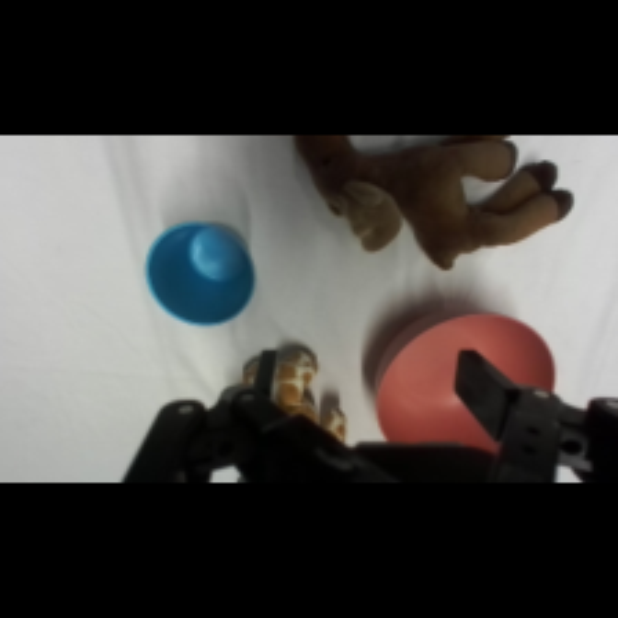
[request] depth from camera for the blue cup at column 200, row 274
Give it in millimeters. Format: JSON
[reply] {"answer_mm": 324}
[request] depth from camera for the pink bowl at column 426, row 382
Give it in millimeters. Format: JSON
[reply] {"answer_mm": 381}
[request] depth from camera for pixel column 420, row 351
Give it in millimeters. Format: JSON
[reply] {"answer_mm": 367}
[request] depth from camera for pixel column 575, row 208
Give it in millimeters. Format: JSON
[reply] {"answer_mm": 326}
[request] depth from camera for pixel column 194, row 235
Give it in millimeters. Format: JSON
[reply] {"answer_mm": 311}
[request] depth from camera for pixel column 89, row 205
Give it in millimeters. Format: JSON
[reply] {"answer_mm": 298}
